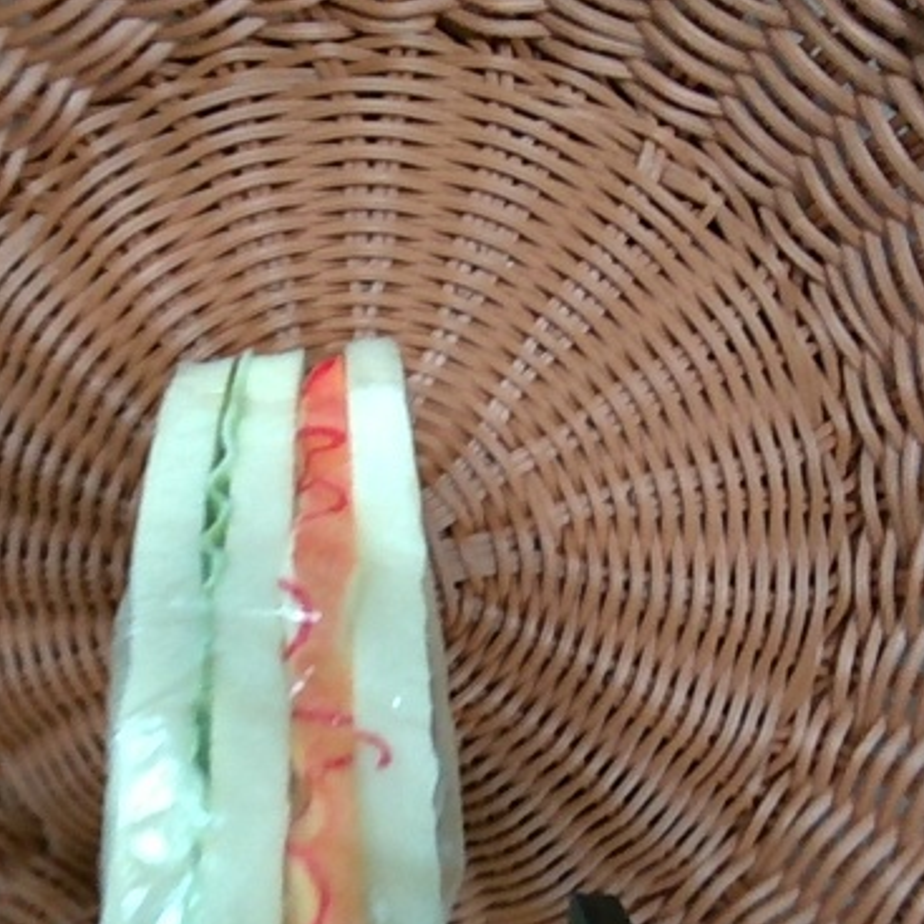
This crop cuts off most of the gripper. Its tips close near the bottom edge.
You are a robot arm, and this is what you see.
Where is the sandwich located at (278,887) vertically relative to where my hand is pointing, in the wrist camera image? Answer in millimeters.
=> Up 16 mm.
